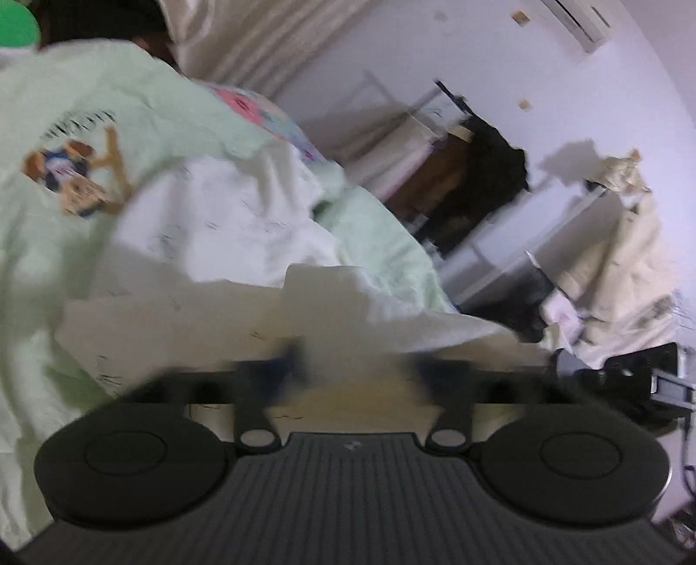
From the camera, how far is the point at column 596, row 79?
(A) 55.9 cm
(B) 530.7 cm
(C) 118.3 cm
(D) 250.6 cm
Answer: C
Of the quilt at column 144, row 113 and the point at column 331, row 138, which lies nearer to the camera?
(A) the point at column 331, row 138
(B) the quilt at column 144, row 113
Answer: B
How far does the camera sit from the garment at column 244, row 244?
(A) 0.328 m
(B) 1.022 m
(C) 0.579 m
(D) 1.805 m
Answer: A
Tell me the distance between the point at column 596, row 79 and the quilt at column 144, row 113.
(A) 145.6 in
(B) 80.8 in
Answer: B
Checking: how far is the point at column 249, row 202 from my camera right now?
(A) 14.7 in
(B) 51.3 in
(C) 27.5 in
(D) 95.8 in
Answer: A
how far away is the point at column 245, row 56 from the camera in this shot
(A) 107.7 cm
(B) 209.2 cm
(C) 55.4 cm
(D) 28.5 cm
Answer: A
